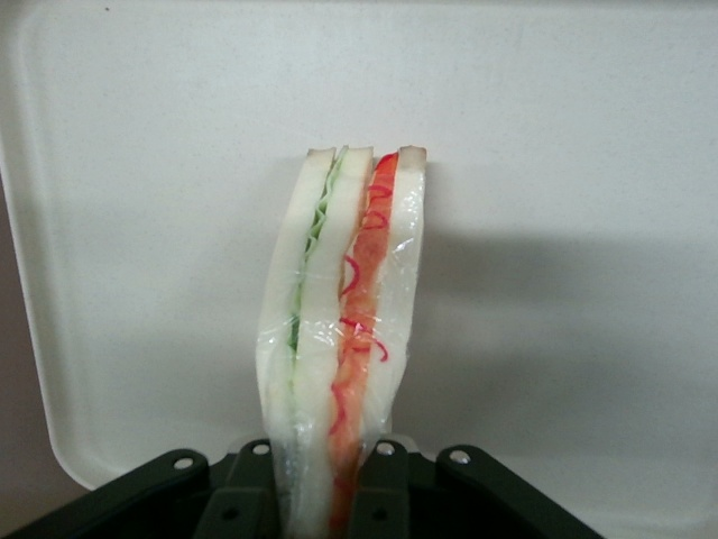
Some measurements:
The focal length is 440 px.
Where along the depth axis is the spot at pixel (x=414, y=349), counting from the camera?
about 219 mm
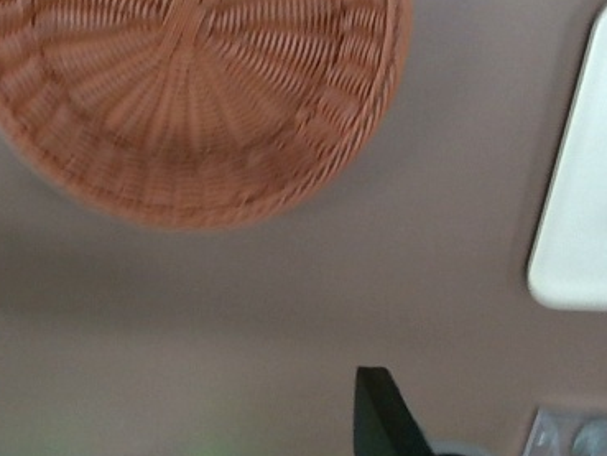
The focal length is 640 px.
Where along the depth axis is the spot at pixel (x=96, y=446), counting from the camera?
about 649 mm
